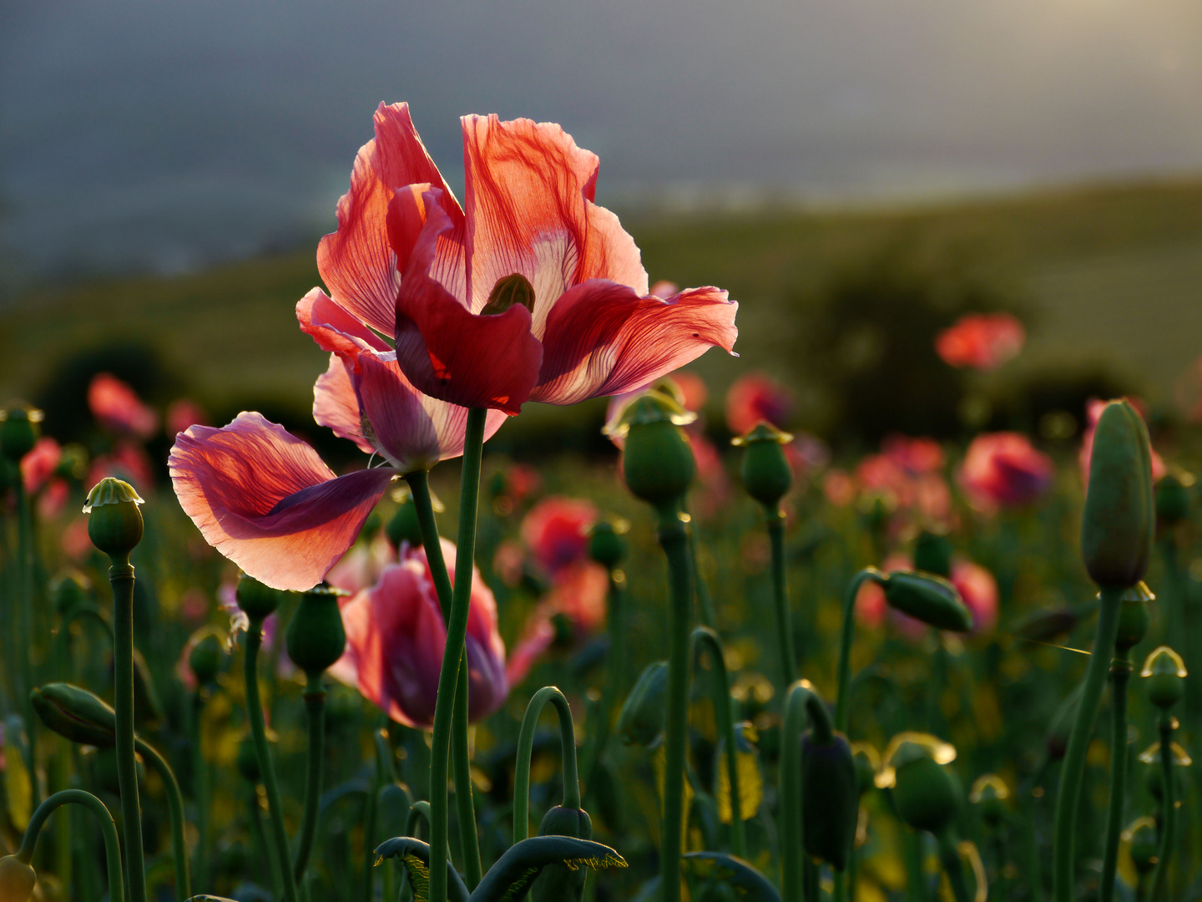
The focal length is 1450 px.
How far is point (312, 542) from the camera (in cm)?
32.6
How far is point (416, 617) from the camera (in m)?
0.437
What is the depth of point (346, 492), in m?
0.324
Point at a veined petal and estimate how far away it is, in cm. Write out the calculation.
Pixel: (368, 215)
Edge pixels: (356, 316), (406, 103)
Size in pixels = √((406 − 356)² + (316 − 103)²) = 219 px
Actual size ≈ 4.8 cm
Distance from the camera = focal length × actual size ÷ size in pixels = 1450 × 4.8 ÷ 219 = 31.8 cm
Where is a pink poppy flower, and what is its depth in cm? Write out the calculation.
Pixel: (516, 251)
Edge pixels: (343, 197), (729, 349)
Size in pixels = √((729 − 343)² + (349 − 197)²) = 415 px
Actual size ≈ 9.1 cm
Distance from the camera = focal length × actual size ÷ size in pixels = 1450 × 9.1 ÷ 415 = 31.8 cm
